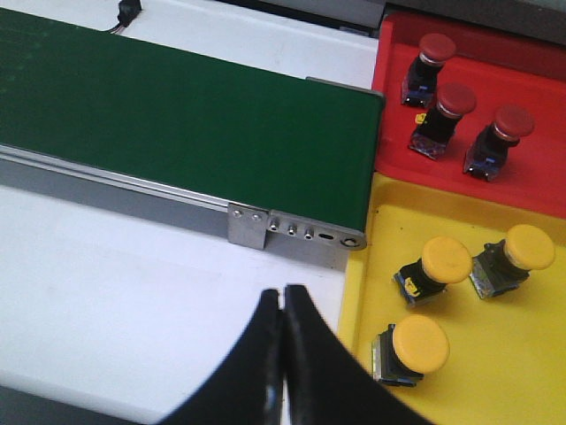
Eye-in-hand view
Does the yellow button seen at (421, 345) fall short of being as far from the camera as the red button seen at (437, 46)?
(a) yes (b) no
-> (a) yes
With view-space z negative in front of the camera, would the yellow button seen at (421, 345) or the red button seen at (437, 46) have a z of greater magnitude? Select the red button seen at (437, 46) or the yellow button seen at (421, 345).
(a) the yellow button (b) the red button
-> (b) the red button
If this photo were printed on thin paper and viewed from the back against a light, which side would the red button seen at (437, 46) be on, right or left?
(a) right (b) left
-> (b) left
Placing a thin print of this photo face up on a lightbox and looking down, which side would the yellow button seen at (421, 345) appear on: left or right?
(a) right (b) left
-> (a) right
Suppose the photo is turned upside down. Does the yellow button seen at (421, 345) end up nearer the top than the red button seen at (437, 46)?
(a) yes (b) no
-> (a) yes
